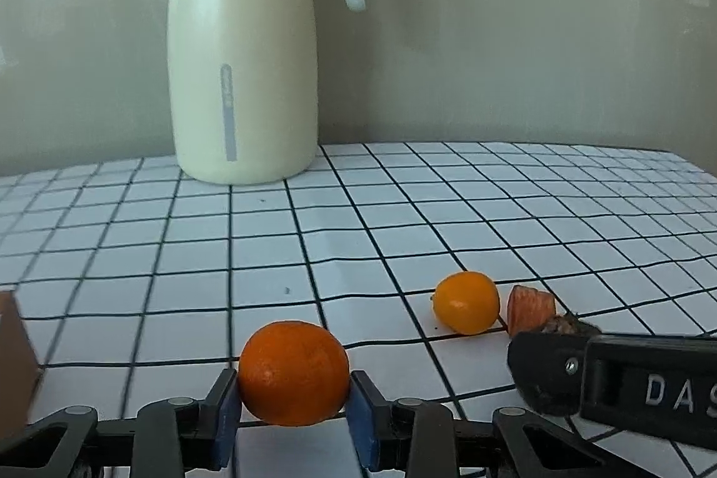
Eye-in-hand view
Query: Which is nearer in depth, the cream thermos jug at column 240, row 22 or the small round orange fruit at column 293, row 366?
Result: small round orange fruit
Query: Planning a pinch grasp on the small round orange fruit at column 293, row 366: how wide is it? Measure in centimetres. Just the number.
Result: 3.3
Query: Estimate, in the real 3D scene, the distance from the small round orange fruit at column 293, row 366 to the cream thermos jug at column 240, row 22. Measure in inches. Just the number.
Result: 11.5
